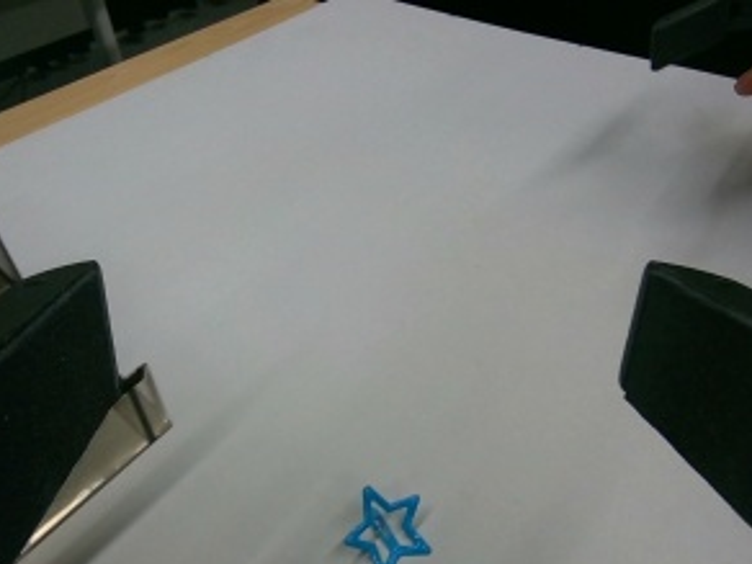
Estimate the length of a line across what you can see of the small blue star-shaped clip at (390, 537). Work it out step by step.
True size ≈ 2.7 cm
Opposite edges: (352, 531), (426, 543)
Apparent size = √((426 - 352)² + (543 - 531)²) = 75 px
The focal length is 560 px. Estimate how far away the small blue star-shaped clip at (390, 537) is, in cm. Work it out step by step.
Depth = focal length × true size / apparent size = 560 × 2.7 / 75 = 20.2 cm
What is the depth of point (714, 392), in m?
0.075
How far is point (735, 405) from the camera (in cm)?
7.2
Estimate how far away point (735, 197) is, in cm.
32.5
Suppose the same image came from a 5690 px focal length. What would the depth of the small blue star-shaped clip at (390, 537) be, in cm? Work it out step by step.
Depth = focal length × true size / apparent size = 5690 × 2.7 / 75 = 204.8 cm
